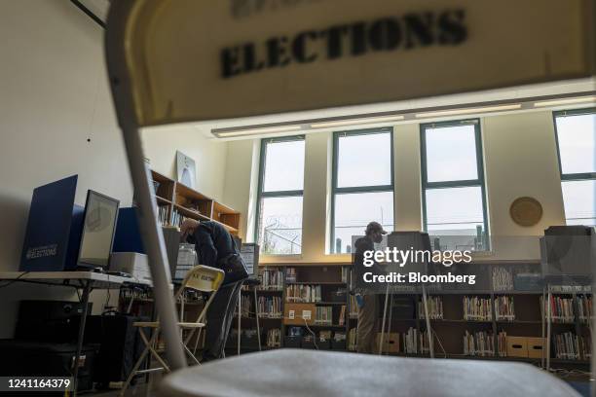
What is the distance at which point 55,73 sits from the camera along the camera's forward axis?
446cm

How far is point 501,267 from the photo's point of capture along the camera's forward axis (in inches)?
249

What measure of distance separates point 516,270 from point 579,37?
6676mm

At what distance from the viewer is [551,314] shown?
19.1 feet

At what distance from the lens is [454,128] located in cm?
763

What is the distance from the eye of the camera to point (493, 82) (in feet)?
1.45

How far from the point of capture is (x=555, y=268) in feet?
15.8

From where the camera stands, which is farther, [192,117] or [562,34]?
[192,117]

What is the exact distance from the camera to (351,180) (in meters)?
7.77

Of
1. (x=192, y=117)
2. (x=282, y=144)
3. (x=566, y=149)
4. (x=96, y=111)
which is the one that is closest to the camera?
(x=192, y=117)

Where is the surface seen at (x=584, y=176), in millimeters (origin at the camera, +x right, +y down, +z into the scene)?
(4508, -344, 6688)

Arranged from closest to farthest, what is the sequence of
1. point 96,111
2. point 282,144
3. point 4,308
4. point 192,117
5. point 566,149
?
point 192,117 → point 4,308 → point 96,111 → point 566,149 → point 282,144

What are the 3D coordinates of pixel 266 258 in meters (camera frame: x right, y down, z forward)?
(-0.56, 1.05, 7.49)

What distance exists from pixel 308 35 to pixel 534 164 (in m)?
7.31

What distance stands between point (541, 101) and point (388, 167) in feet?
8.44

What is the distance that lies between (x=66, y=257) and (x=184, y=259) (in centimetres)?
146

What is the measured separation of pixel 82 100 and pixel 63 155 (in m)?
0.71

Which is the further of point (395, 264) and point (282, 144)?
point (282, 144)

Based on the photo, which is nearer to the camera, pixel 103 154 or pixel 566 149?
pixel 103 154

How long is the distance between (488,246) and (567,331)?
1531 mm

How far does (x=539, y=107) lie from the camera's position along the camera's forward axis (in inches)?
266

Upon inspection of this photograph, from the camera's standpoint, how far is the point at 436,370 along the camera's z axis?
582 millimetres

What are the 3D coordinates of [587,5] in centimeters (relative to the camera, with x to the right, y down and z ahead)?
(28, -18, 41)
